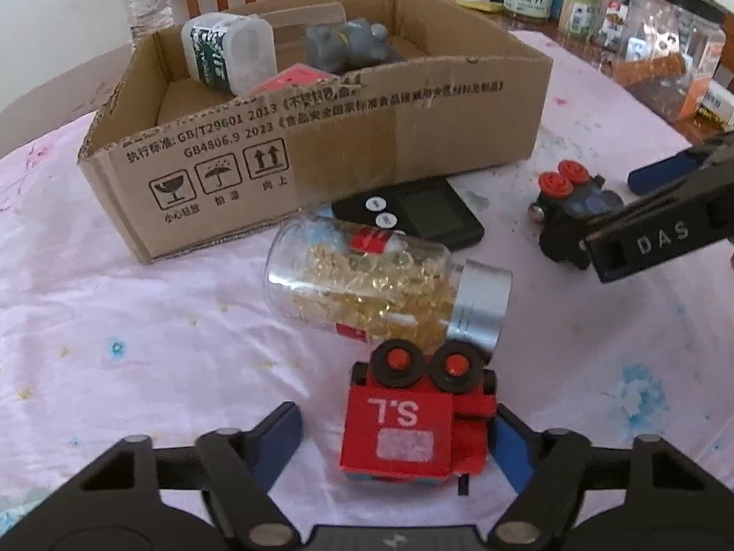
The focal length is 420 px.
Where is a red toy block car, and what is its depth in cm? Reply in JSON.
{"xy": [419, 414], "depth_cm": 13.0}
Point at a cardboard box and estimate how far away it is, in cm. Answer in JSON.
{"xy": [188, 167], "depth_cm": 16.8}
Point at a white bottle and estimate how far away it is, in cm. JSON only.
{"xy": [228, 50], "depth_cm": 23.8}
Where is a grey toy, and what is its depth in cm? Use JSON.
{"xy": [353, 45], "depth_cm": 27.9}
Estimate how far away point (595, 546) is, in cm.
5.3
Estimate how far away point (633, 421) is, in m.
0.16
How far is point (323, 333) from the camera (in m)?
0.18
